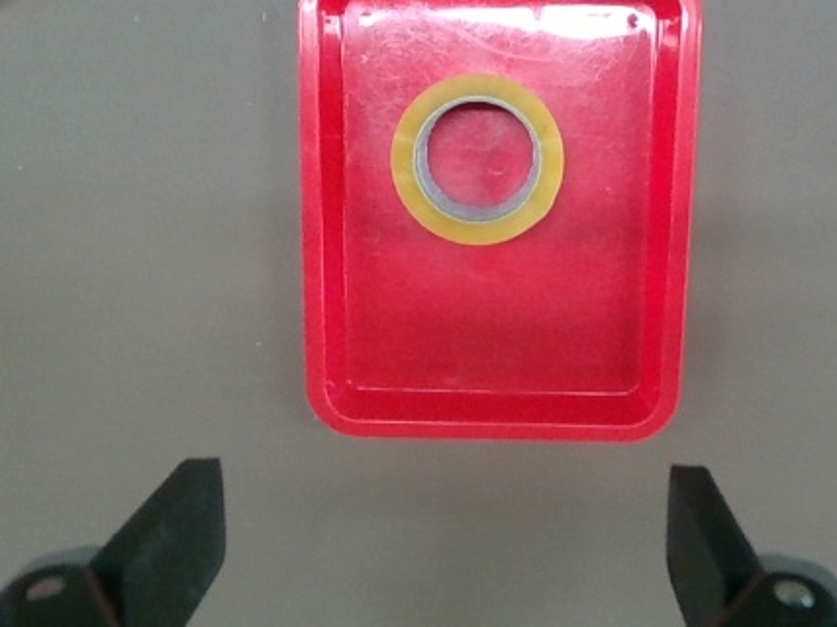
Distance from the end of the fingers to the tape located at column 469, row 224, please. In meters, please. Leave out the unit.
0.333
